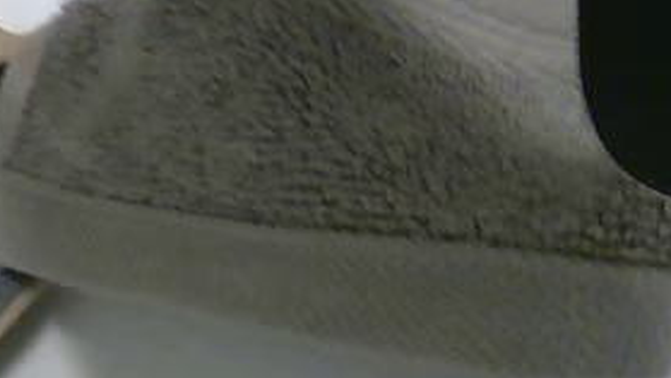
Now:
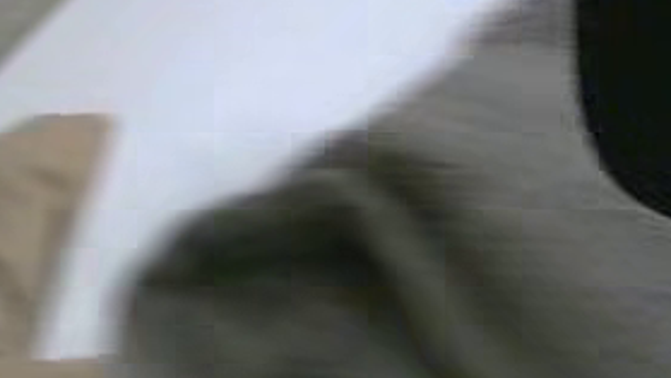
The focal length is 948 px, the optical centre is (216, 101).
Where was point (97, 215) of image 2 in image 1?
out of view
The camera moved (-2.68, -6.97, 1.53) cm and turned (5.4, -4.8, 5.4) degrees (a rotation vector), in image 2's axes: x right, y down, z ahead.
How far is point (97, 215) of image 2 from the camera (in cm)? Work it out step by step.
In image 1: out of view, so can't triangulate
Estimated depth ≈ 39.9 cm
